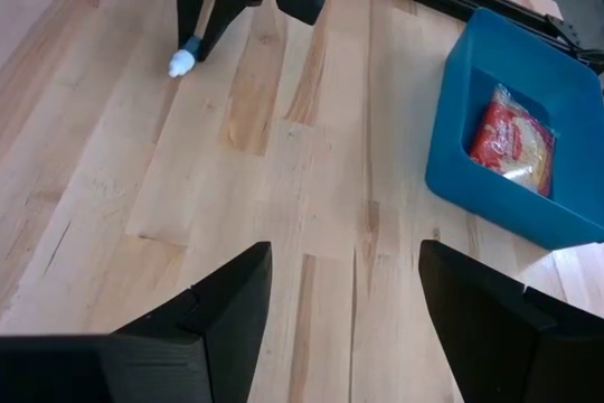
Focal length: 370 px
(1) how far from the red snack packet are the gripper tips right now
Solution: 366 mm
